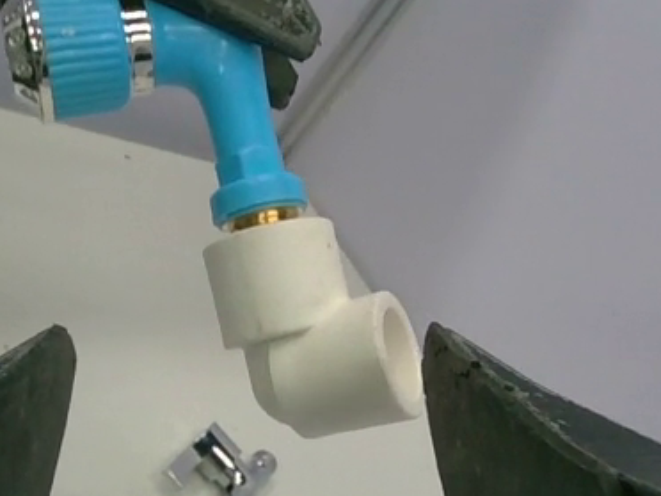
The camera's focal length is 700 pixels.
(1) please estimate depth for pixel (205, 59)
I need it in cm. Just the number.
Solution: 19.2
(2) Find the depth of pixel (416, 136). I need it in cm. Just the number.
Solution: 85.0
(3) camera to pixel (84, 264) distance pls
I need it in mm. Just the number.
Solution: 554
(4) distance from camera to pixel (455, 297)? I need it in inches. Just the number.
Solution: 31.2
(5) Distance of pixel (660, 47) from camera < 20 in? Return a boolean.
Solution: false
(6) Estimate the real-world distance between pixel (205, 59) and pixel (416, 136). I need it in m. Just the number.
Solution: 0.677
